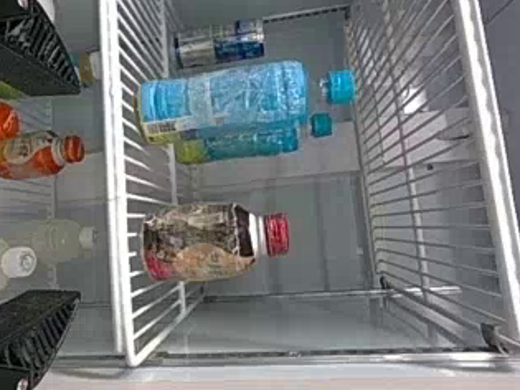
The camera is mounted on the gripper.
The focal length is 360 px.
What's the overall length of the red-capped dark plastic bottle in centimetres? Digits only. 12.6
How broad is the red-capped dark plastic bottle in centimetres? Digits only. 6.7
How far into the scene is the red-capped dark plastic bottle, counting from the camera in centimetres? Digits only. 30.6
